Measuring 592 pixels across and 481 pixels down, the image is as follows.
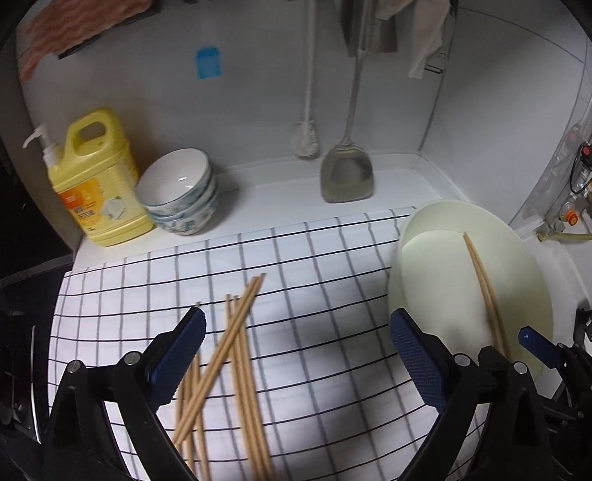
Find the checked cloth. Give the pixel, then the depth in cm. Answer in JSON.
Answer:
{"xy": [317, 256], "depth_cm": 32.3}

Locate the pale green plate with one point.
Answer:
(529,287)

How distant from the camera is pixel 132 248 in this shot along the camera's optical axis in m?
0.330

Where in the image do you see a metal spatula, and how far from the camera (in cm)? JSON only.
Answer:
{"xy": [348, 174], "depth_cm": 35.6}

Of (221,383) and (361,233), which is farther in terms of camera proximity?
(361,233)

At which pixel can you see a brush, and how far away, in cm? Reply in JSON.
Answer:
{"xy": [307, 136], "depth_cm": 36.4}

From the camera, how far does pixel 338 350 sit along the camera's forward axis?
0.816 feet

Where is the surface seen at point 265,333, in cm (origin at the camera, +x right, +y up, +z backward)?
(-3.6, -10.8, -26.0)

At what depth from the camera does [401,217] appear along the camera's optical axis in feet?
1.165

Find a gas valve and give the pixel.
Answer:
(572, 217)

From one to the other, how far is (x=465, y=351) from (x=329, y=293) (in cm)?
20.0

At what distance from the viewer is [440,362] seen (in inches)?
2.55

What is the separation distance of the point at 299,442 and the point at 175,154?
415mm

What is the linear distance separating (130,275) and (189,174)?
0.175 metres

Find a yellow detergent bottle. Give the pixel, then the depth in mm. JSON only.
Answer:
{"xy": [100, 182], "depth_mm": 237}

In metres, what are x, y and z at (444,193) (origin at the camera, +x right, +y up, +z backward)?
(0.308, 0.099, -0.415)

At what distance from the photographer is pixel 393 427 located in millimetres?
186

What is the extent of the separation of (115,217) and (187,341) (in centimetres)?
31.5

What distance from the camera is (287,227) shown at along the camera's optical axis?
0.335 metres

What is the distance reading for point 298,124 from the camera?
0.360 metres

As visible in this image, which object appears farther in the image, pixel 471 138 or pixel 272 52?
pixel 471 138

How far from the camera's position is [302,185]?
427 millimetres

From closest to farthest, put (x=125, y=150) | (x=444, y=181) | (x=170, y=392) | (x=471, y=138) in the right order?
1. (x=170, y=392)
2. (x=125, y=150)
3. (x=471, y=138)
4. (x=444, y=181)
